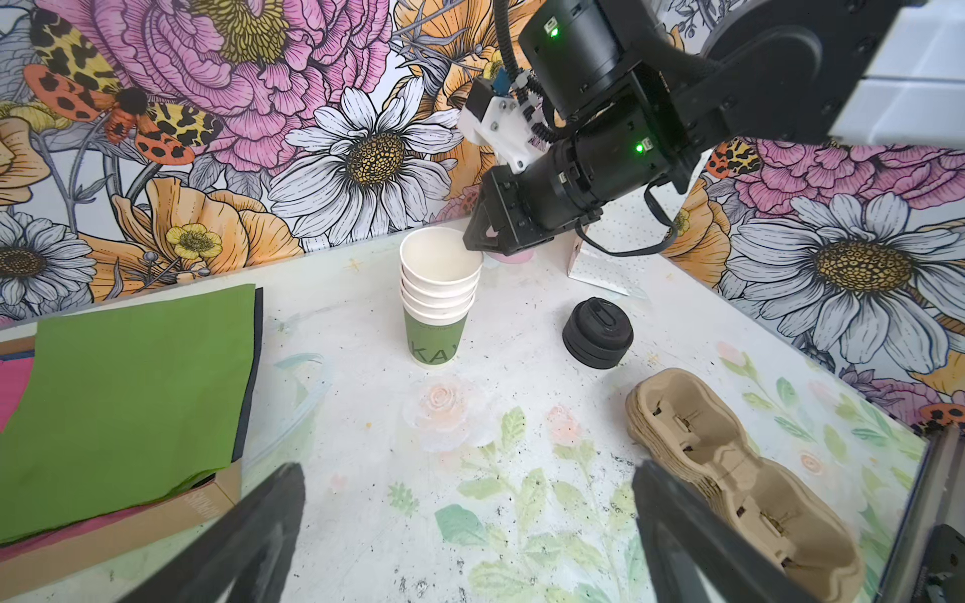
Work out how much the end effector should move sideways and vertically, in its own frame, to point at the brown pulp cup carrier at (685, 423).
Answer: Right 10.3 inches and down 9.0 inches.
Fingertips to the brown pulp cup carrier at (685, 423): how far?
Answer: Approx. 16.4 inches.
